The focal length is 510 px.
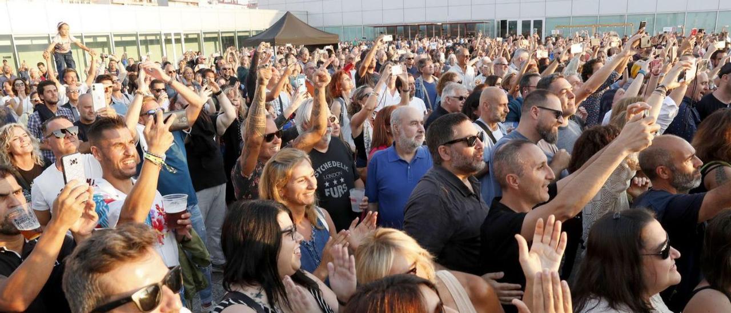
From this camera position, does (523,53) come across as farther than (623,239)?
Yes

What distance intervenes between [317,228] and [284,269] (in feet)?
2.95

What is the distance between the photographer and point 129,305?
5.54 feet

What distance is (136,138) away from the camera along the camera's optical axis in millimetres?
4152

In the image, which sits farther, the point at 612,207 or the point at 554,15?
the point at 554,15

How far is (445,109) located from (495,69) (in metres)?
4.08

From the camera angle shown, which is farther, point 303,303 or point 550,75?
point 550,75

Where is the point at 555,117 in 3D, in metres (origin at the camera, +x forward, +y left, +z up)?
(4.00, -1.50, 0.30)

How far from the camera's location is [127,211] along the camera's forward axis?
2568mm

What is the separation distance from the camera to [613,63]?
18.3ft

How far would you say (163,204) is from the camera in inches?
119

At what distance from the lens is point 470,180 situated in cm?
343

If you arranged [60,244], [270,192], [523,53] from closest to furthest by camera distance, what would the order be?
[60,244]
[270,192]
[523,53]

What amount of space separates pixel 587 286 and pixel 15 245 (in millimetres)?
2680

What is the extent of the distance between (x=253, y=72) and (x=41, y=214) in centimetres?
577

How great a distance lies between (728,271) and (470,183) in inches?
58.5

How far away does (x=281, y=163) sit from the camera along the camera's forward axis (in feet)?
10.2

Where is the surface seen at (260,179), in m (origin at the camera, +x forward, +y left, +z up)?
(3.15, 0.65, -0.14)

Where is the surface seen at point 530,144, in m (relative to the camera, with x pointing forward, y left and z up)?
(2.92, -0.95, 0.07)

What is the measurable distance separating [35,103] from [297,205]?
7.21 meters

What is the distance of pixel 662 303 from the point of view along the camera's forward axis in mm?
2328

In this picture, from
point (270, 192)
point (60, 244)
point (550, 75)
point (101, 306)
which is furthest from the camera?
point (550, 75)

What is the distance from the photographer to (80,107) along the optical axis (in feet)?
16.7
